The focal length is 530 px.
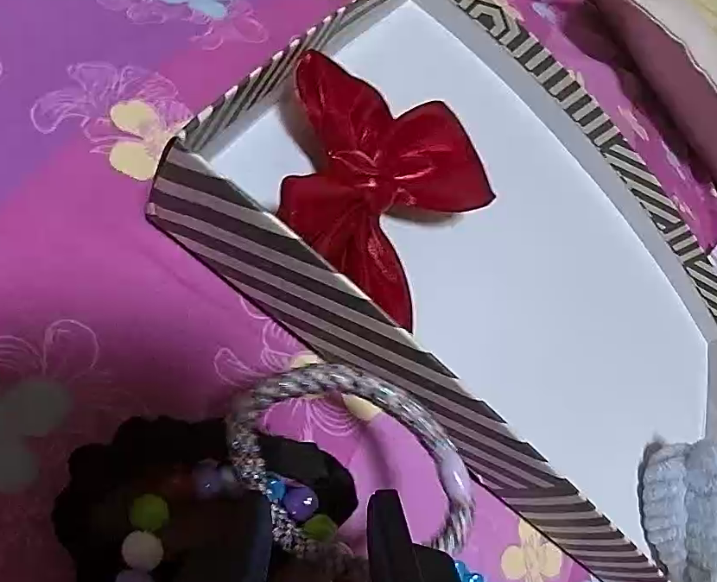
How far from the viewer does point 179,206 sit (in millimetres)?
134

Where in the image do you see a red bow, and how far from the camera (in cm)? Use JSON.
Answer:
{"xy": [368, 179], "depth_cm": 17.0}

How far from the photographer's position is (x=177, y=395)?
134 millimetres

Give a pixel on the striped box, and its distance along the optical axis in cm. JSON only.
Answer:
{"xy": [288, 273], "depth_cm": 13.4}

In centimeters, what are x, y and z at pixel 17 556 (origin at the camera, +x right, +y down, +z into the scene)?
(-8.1, 6.0, 9.5)

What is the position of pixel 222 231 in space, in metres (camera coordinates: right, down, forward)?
(-0.035, -0.016, 0.133)

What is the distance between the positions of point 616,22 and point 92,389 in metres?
0.56

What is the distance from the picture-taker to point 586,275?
263mm

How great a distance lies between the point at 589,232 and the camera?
0.28 m

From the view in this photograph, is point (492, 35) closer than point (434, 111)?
No

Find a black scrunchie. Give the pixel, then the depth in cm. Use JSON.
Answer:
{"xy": [117, 481], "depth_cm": 10.6}

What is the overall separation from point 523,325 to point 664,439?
5.27 inches

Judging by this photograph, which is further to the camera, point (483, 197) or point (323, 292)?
point (483, 197)

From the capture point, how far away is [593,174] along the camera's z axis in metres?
0.31

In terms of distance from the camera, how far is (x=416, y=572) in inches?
3.39

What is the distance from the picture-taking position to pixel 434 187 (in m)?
0.19

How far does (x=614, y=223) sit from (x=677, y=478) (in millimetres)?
160

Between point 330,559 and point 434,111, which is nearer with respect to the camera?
point 330,559

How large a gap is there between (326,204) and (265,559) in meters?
0.10

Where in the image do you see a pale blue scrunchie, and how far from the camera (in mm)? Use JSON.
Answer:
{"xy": [691, 525], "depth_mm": 204}

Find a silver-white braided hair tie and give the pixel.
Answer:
[324, 385]

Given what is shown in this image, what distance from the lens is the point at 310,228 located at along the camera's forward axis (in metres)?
0.14
